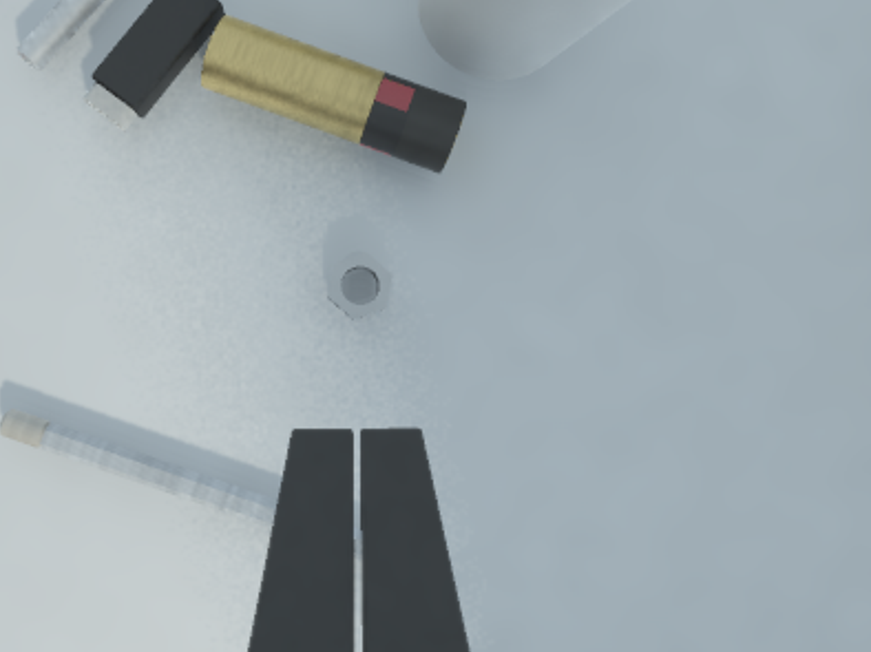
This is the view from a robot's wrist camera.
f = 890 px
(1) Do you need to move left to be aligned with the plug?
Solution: yes
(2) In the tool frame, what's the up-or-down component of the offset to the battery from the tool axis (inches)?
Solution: up by 1.0
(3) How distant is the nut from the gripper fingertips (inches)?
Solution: 5.2
